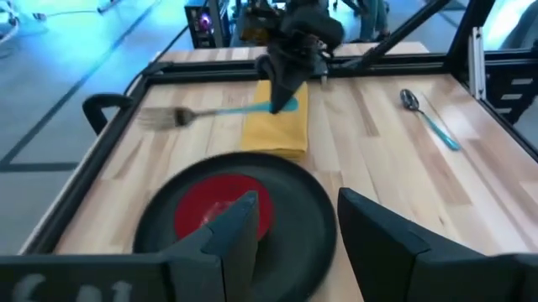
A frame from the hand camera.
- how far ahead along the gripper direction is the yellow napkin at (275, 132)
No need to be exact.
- ~376 millimeters
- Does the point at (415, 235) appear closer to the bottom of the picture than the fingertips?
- Yes
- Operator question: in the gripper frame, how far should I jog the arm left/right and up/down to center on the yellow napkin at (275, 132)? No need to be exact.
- Left by 5 millimeters, then down by 75 millimeters
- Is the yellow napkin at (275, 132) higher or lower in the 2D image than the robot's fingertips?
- Higher
